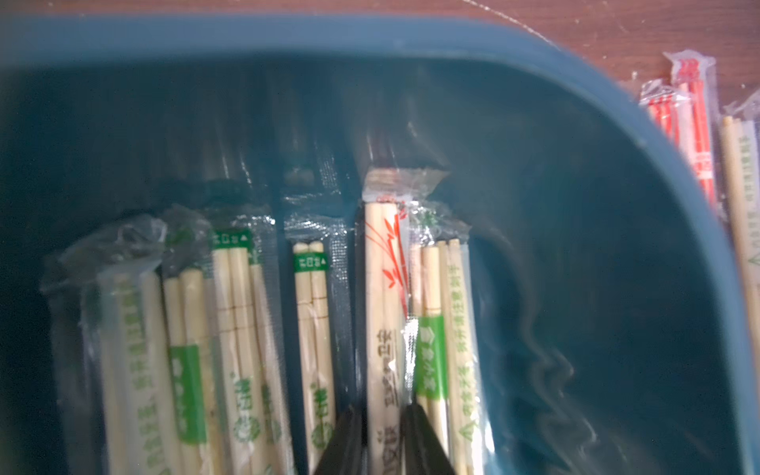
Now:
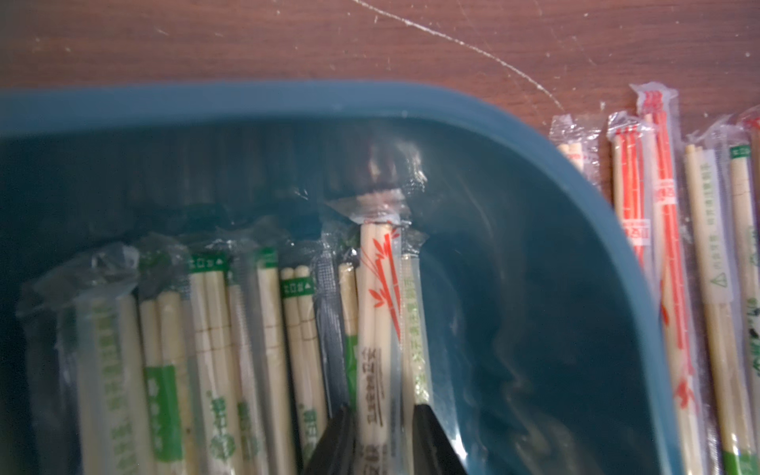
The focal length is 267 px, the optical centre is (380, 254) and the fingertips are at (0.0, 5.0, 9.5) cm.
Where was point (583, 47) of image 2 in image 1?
[614, 13]
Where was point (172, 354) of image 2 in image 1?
[196, 334]
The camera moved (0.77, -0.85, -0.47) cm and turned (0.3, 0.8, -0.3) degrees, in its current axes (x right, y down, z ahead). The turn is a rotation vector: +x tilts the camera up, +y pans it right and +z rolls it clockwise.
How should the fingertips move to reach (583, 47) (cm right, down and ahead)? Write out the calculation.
Match in image 1: (614, 13)
Lens distortion: small
Without the rotation = (614, 13) rotated by (-0.3, -0.8, 0.3) degrees = (608, 20)
Parallax in y = 20 - 47 = -27 px
Pixels from centre = 20 - 254 = -234 px
Depth = (focal length × move down - pixels from centre × move ahead) / parallax = (267 × (-0.85) - (-234) × (-0.47)) / (-27) = (-226.95 - 109.98) / (-27) = -336.93 / (-27) = 12.5 cm
Right of the camera ≈ 9.5 cm
Down from the camera ≈ -9.1 cm
Offset = (right, down, depth) - fingertips = (9.5, -9.1, 12.5) - (0.0, 5.0, 9.5) = (9.5, -14.1, 3.0) cm
Would the fingertips close on that exact spot? no
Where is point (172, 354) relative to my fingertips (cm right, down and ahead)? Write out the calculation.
Match in image 1: (196, 334)
Lens distortion: small, but non-square pixels can throw off triangulation
Estimated depth ≈ 8.4 cm
Right of the camera ≈ -6.5 cm
Down from the camera ≈ 2.9 cm
Offset = (right, down, depth) - fingertips = (-6.5, 2.9, 8.4) - (0.0, 5.0, 9.5) = (-6.5, -2.1, -1.1) cm
Would the fingertips close on that exact spot? no
